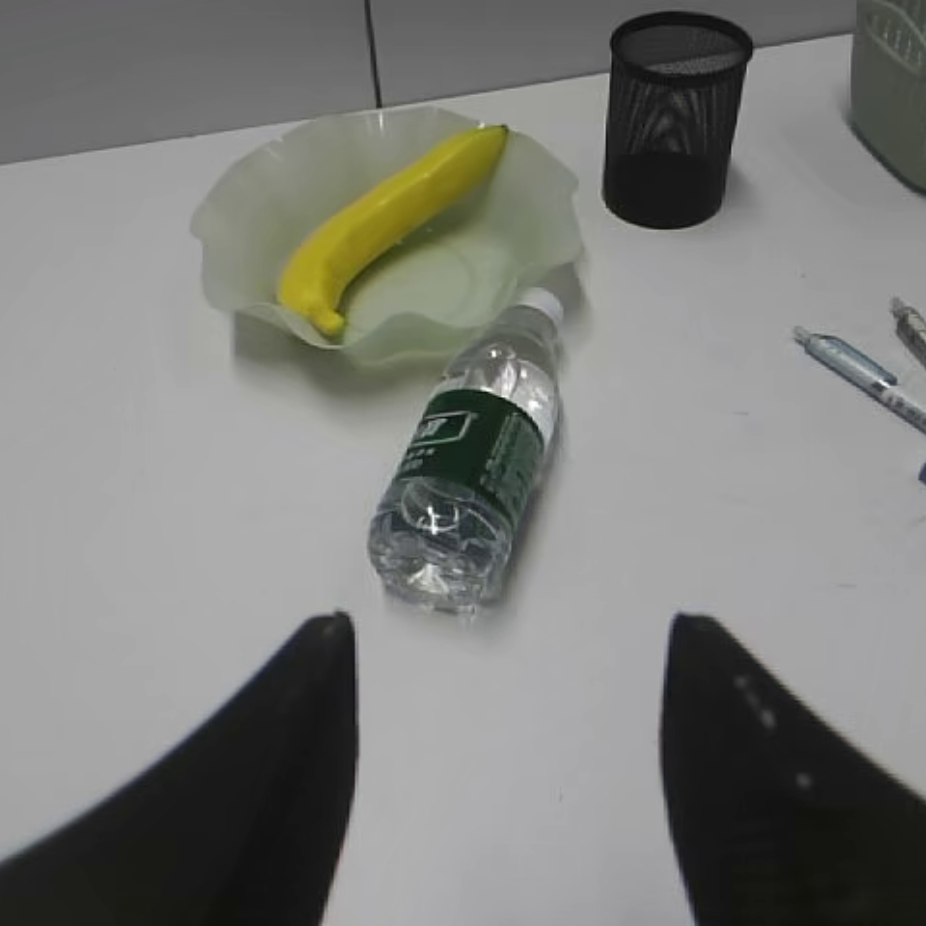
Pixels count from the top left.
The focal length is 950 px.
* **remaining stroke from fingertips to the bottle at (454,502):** 24.7 cm
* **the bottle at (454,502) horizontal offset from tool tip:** left by 1.7 cm
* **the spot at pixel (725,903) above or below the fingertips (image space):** below
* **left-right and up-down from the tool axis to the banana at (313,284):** left by 10.0 cm and down by 3.6 cm
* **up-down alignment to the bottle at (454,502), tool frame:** down by 8.9 cm
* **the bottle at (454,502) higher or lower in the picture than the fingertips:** higher
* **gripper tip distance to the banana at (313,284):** 42.4 cm
